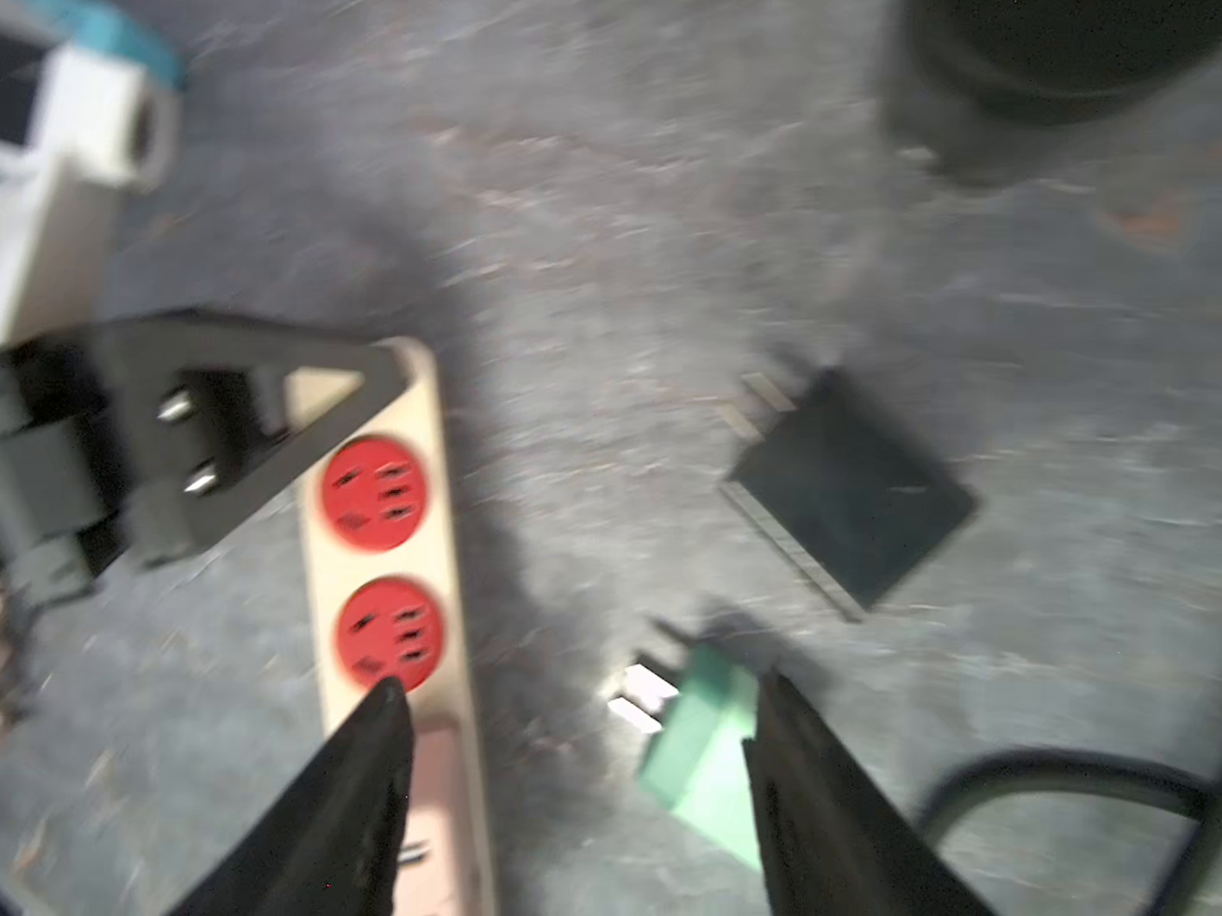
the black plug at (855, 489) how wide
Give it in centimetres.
4.7
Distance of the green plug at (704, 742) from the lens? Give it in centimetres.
17.2
